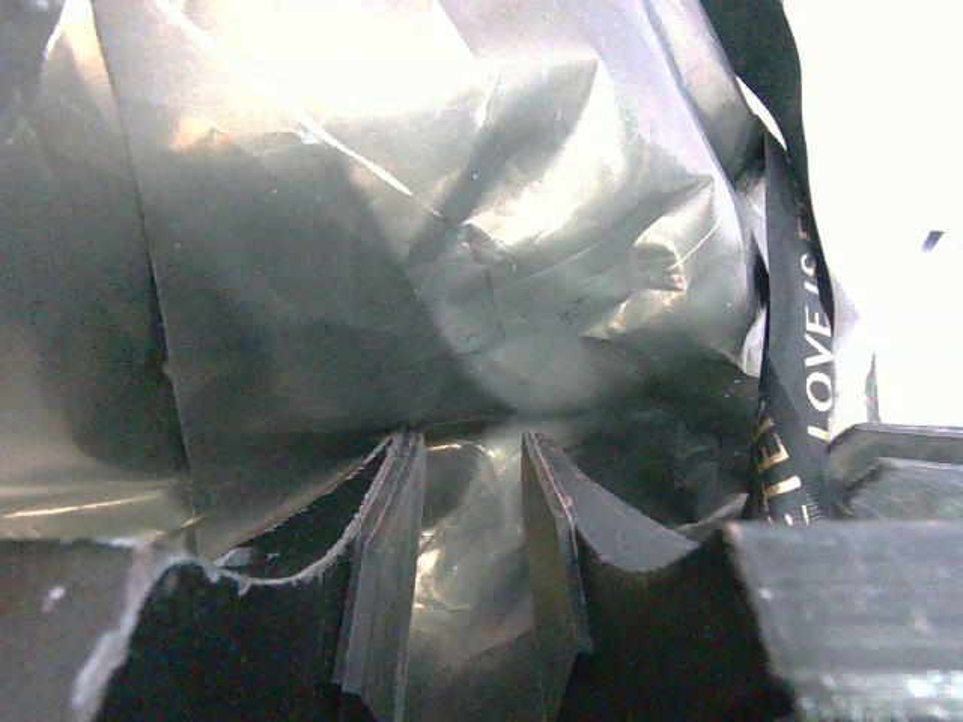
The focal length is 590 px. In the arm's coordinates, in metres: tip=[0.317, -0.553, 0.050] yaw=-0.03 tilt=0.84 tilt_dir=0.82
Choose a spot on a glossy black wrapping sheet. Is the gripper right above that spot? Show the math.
Glossy black wrapping sheet: pixel (452, 226)
Where the gripper would land: (458, 430)
Offset right in the picture ≈ -0.014 m
Offset up in the picture ≈ 0.053 m
Picture right, in the arm's axes = (cos(yaw), sin(yaw)) = (cos(-0.03), sin(-0.03)) = (1.000, -0.030)
Picture up, in the arm's axes = (-sin(yaw), cos(yaw)) = (0.030, 1.000)
Move = offset right × picture right + offset up × picture up = -0.014 × (1.000, -0.030) + 0.053 × (0.030, 1.000) = (-0.012, 0.053) m
New position = tip + move = (0.317, -0.553) + (-0.012, 0.053) = (0.305, -0.500) m
Distance to move = √((-0.012)² + 0.053²) = 0.054 m
Lined up (within 0.02 m)? 0.054 ≥ 0.02, so no
